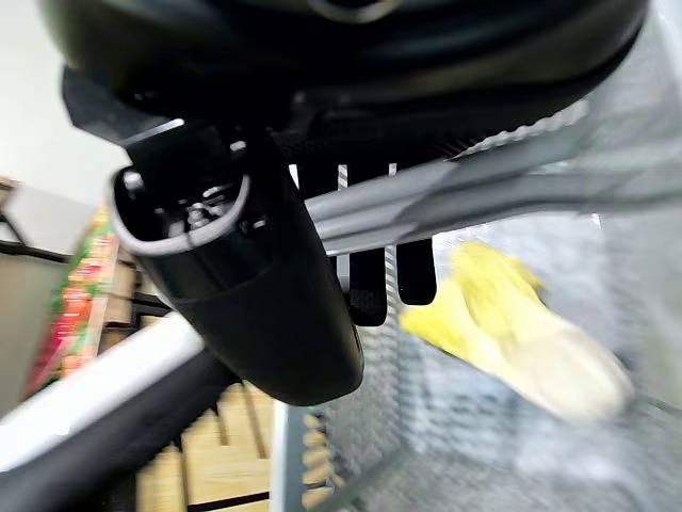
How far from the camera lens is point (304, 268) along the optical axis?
64 mm

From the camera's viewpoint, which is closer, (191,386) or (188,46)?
(188,46)

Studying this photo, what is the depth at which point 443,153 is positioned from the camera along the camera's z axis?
0.247ft

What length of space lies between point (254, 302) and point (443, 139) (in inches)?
1.96

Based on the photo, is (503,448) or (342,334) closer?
(342,334)

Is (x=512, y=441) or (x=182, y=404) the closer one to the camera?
(x=182, y=404)

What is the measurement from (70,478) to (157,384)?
3.2 centimetres

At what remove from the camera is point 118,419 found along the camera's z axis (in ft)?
0.34

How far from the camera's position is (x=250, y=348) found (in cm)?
7.2

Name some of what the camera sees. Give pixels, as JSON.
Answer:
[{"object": "cabbage", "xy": [523, 339]}]

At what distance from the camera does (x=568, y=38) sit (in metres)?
0.05

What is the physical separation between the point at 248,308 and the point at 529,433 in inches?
11.71

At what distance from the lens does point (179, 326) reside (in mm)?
120

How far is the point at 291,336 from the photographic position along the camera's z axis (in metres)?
0.07

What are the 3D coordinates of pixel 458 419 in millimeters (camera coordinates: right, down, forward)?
(110, 143, 300)

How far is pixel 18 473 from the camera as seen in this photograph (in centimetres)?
8.9

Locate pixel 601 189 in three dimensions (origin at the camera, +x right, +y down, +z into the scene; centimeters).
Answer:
(10.7, -3.1, 13.2)

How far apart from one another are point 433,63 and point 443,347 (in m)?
0.28
